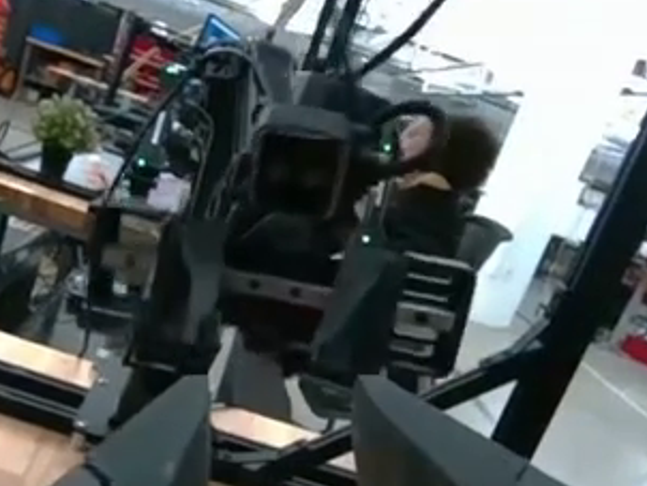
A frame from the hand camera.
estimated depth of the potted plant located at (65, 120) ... 76.4in
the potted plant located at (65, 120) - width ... 6.7in
